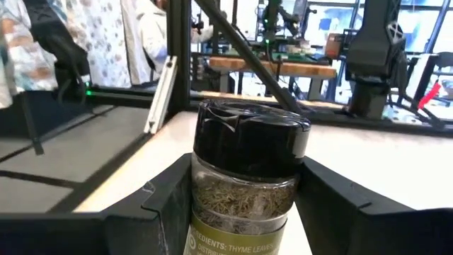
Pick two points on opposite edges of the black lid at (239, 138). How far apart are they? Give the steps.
Physical span ≈ 4.1 cm
Edges: (196, 130), (304, 151)
Span in the image = sqrt((304 - 196)^2 + (151 - 130)^2) = 110 px
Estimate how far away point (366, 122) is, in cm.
43.2
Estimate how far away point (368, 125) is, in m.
0.44
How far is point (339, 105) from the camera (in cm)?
47.4
